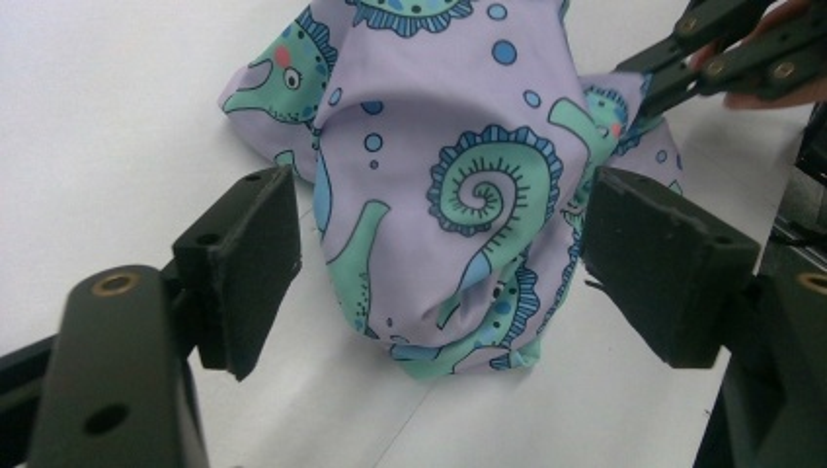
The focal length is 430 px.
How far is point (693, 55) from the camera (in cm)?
21.2
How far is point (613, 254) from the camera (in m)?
0.099
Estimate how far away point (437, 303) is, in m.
0.136
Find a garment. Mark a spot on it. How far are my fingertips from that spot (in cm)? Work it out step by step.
Where the fingertips would meet: at (432, 215), depth: about 10.8 cm
Garment: at (420, 102), depth: about 12.5 cm
Ahead = object depth - fingertip depth = 12.5 - 10.8 = 1.7 cm
Right of the fingertips: about -0.3 cm
Down from the fingertips: about -3.4 cm
Straight-line distance = sqrt(ahead^2 + right^2 + down^2) = sqrt(1.7^2 + (-0.3)^2 + (-3.4)^2) = 3.8 cm
